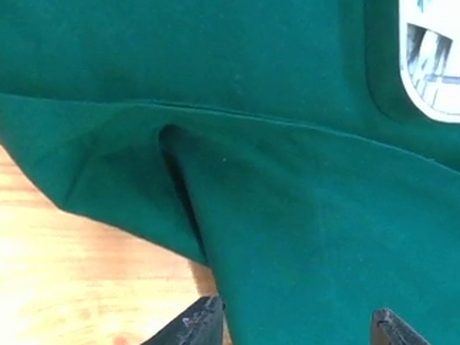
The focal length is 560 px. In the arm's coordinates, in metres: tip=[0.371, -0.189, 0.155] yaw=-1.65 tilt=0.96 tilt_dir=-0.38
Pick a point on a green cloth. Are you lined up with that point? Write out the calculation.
Green cloth: pixel (182, 67)
Where the gripper would land if it went straight down: (187, 290)
Error right in the picture: about -0.008 m
Error up in the picture: about 0.109 m
Picture right, in the arm's axes = (cos(yaw), sin(yaw)) = (cos(-1.65), sin(-1.65)) = (-0.079, -0.997)
Picture up, in the arm's axes = (-sin(yaw), cos(yaw)) = (0.997, -0.079)
Move = error right * picture right + error up * picture up = -0.008 * (-0.079, -0.997) + 0.109 * (0.997, -0.079) = (0.109, -0.001) m
Target = tip + move = (0.371, -0.189) + (0.109, -0.001) = (0.480, -0.190) m
Length of the move = sqrt(0.109^2 + (-0.001)^2) = 0.109 m
Lined up (within 0.02 m)? 0.109 >= 0.02, so no
